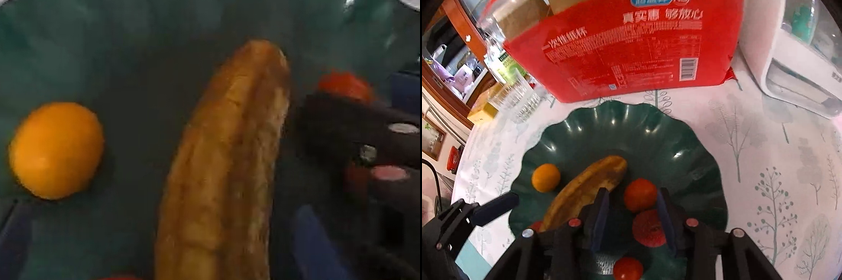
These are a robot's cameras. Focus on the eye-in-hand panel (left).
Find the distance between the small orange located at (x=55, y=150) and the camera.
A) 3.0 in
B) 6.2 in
B)
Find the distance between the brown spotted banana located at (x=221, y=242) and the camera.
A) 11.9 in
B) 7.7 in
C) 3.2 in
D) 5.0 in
D)
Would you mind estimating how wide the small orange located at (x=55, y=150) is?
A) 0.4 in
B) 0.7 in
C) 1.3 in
C)
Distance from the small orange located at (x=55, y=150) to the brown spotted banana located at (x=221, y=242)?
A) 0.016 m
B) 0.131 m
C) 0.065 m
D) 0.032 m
C)
